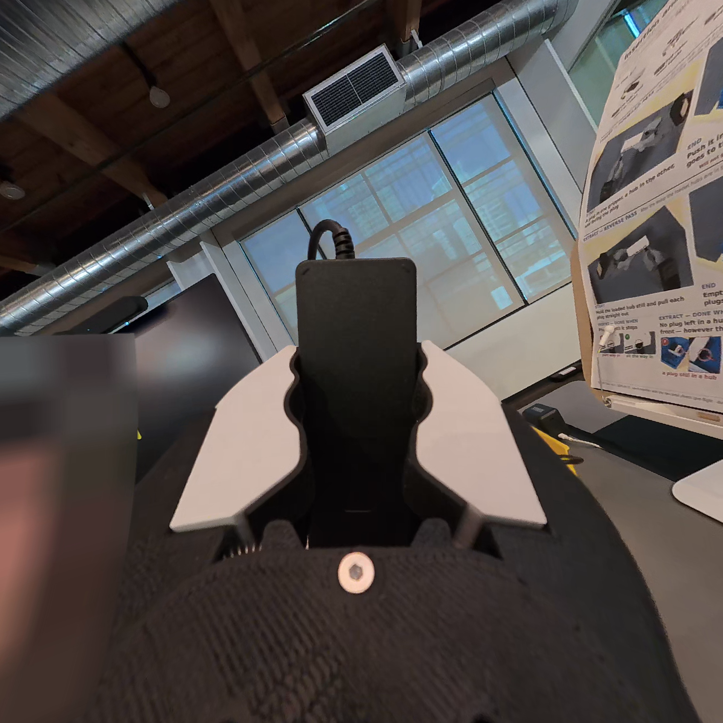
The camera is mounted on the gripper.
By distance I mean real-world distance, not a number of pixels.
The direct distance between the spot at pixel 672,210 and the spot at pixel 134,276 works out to 3.86 m.
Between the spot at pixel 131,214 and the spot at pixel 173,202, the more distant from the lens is the spot at pixel 131,214.
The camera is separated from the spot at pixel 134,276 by 3.06 m.
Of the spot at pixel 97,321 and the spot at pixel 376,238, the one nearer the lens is the spot at pixel 97,321.
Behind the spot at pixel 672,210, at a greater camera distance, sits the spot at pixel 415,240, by 2.82 m.
